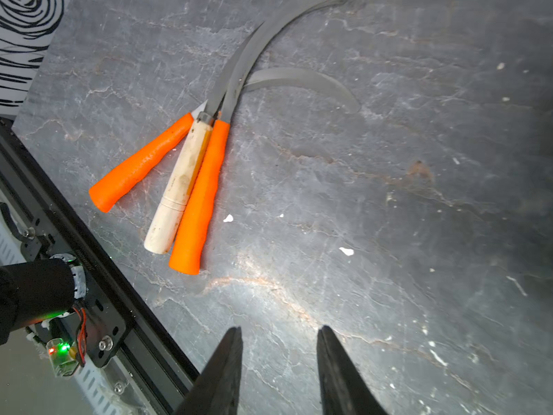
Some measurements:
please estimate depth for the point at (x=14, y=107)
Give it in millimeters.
373
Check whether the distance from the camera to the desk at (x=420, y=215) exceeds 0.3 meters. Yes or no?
no
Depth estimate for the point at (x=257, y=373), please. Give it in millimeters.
220
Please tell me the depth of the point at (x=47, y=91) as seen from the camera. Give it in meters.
0.328
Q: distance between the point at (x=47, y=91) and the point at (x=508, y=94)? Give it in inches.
20.5
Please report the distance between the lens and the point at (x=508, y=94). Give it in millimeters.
165
